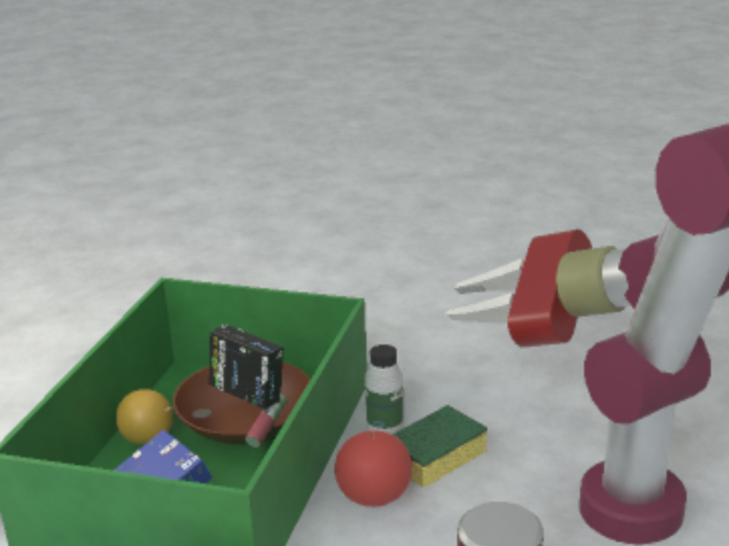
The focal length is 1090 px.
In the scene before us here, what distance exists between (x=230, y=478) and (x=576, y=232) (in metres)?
0.467

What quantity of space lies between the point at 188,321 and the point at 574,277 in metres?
0.494

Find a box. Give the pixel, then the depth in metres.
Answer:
(246, 365), 1.170 metres

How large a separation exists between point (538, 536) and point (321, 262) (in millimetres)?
806

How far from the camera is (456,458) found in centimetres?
116.9

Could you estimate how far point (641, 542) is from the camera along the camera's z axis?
105.2cm

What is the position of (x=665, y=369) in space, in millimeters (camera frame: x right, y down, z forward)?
(275, 88, 982)

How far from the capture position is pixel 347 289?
1572 millimetres

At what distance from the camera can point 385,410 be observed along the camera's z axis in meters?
1.216

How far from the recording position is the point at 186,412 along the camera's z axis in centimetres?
125.2

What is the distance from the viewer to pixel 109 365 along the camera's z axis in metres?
1.231

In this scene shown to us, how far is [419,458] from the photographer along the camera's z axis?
44.98 inches

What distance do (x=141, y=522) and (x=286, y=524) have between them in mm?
145

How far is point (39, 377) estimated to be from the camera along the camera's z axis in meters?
1.379

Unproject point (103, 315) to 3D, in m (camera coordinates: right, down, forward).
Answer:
(-0.360, 0.059, 1.522)

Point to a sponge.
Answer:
(442,444)
